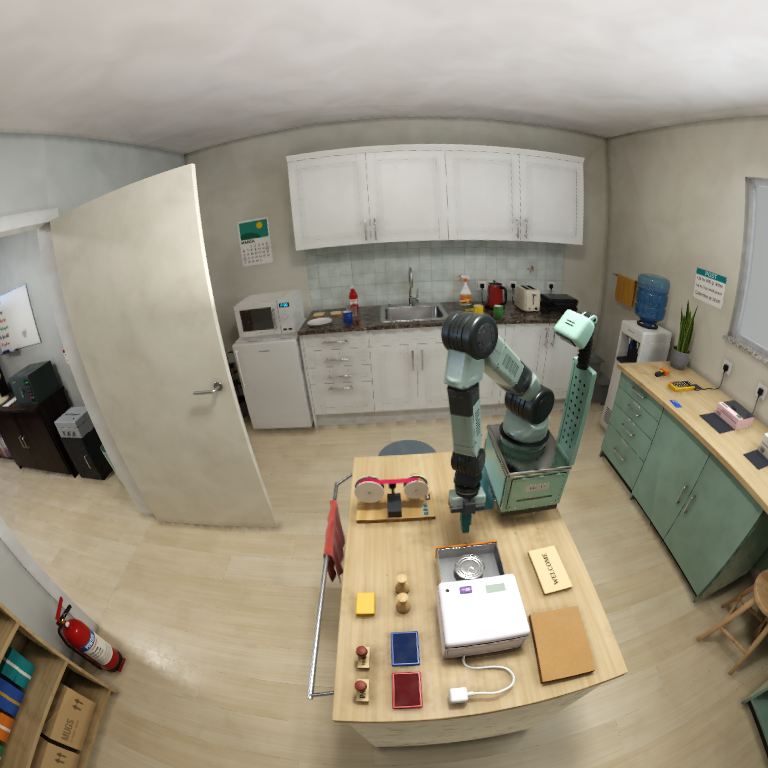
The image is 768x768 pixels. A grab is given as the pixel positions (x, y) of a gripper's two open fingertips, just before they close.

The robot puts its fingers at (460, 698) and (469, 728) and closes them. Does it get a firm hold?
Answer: No

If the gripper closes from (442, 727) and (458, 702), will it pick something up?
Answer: No

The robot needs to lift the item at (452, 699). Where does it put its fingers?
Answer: [[452, 711], [470, 687]]

